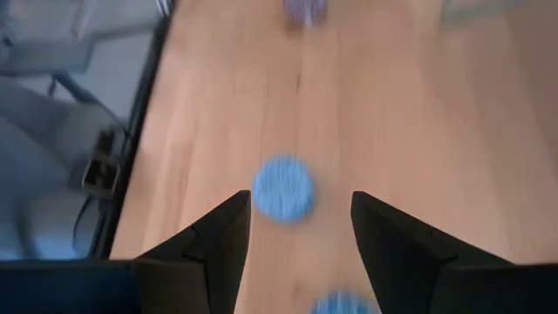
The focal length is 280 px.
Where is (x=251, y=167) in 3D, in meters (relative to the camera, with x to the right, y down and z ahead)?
(-0.031, 0.015, 0.336)

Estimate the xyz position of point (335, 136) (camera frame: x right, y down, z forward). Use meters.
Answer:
(0.065, -0.022, 0.321)

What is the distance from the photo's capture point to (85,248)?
1.159 feet

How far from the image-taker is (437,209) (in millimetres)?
265

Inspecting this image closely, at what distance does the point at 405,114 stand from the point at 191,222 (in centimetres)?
27.1

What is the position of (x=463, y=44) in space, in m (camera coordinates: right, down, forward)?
(0.212, -0.127, 0.320)

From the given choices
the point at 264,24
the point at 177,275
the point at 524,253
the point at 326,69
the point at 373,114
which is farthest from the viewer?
the point at 264,24

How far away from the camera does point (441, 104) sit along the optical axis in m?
0.301

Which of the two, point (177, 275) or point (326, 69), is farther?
point (326, 69)

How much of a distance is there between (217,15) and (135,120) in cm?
21.3

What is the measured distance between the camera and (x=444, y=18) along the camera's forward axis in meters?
0.339

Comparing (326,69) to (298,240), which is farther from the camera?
(326,69)

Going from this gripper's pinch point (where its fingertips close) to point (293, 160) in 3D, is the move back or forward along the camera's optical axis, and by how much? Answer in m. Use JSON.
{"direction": "forward", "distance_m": 0.173}

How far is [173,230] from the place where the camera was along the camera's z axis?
33.5 centimetres

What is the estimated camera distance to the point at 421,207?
0.269 metres

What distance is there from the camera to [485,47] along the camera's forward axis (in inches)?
12.26

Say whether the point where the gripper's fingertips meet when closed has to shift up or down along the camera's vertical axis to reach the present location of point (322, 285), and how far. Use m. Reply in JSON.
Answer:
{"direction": "down", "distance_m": 0.105}

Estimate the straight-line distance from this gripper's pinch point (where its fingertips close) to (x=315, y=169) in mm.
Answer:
207

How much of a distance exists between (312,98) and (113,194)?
283mm

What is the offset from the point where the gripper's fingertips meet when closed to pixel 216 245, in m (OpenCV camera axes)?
(-0.025, 0.002, -0.043)

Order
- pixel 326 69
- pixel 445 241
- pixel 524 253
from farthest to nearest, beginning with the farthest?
pixel 326 69
pixel 524 253
pixel 445 241

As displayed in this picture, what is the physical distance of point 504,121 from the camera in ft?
0.909

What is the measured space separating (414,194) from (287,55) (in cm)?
23.9

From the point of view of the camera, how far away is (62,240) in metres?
0.358

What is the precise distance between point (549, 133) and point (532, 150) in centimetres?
2.3

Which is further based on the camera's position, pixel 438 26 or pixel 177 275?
pixel 438 26

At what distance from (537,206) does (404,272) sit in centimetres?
26.1
